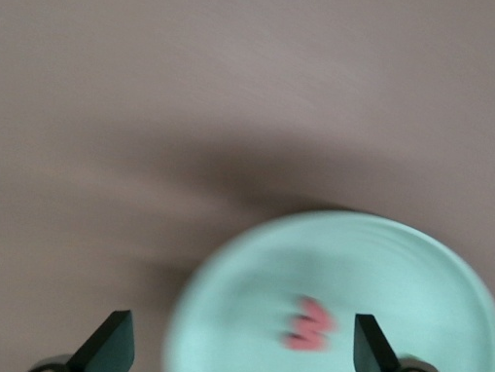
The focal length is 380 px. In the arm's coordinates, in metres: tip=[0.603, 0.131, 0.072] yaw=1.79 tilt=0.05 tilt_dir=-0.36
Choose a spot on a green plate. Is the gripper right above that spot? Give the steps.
Green plate: at (260, 344)
Where the gripper would land: (255, 265)
Offset right in the picture ≈ 0.001 m
Offset up in the picture ≈ -0.057 m
Picture right, in the arm's axes = (cos(yaw), sin(yaw)) = (cos(1.79), sin(1.79)) = (-0.217, 0.976)
Picture up, in the arm's axes = (-sin(yaw), cos(yaw)) = (-0.976, -0.217)
Move = offset right × picture right + offset up × picture up = 0.001 × (-0.217, 0.976) + (-0.057) × (-0.976, -0.217) = (0.055, 0.013) m
Goal = tip + move = (0.603, 0.131) + (0.055, 0.013) = (0.658, 0.144) m
Length of the move = √(0.055² + 0.013²) = 0.057 m
Lined up (within 0.02 m)? 0.057 ≥ 0.02, so no
